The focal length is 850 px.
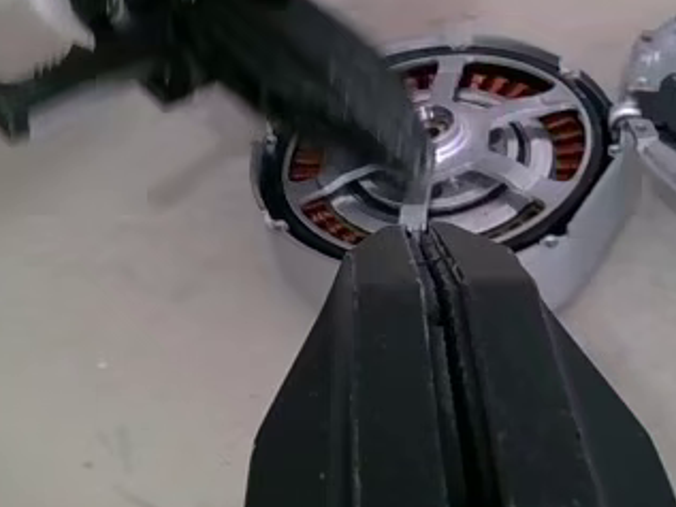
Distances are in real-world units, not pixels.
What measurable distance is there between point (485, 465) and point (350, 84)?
5.55 inches

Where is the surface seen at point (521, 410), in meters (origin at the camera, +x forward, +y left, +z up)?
(0.066, -0.014, -0.012)

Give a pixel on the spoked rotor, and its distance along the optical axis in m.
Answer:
(448,150), 0.215 m

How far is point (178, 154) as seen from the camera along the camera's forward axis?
24.7cm

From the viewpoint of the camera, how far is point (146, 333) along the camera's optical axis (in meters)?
0.212

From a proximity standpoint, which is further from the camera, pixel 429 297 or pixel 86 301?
pixel 86 301

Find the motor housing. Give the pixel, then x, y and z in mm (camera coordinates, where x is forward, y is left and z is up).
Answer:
(312, 192), at (214, 6, 16)

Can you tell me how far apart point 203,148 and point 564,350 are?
187mm

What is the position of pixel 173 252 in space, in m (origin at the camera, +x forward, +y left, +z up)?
(0.225, 0.043, 0.000)

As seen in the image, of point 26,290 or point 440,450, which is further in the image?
point 26,290

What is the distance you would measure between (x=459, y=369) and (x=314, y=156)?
0.154 metres

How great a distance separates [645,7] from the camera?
0.272 m

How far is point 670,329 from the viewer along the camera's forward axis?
201 mm

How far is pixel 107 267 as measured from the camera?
0.228 metres

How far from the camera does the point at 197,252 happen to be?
0.732 ft

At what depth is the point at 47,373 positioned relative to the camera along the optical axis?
21.4 centimetres

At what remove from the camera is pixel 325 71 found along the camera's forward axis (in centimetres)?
19.1

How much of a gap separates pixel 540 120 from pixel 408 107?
0.043m
